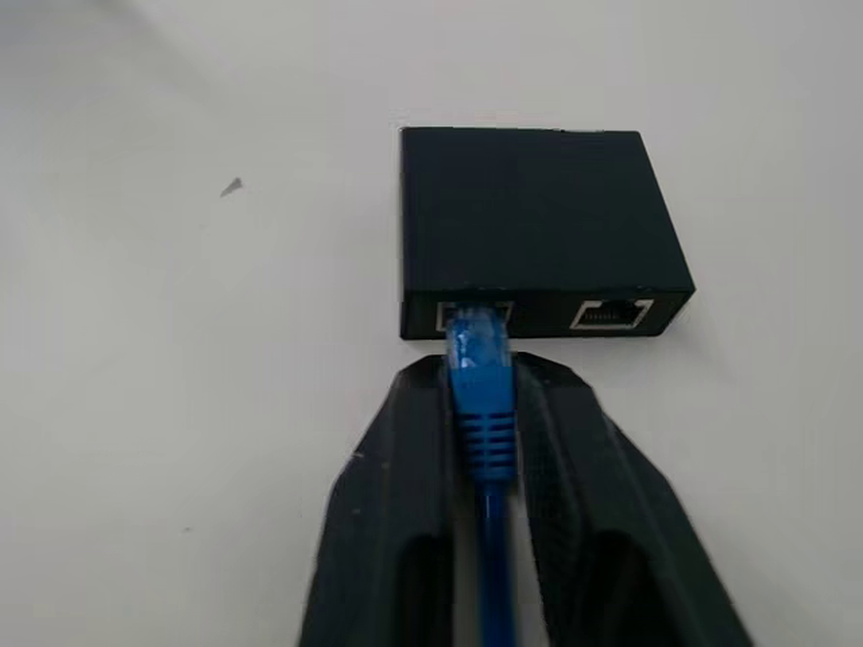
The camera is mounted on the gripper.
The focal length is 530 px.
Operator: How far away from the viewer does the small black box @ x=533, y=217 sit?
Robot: That's 10.7 cm.
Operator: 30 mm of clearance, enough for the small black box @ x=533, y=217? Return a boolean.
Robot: false
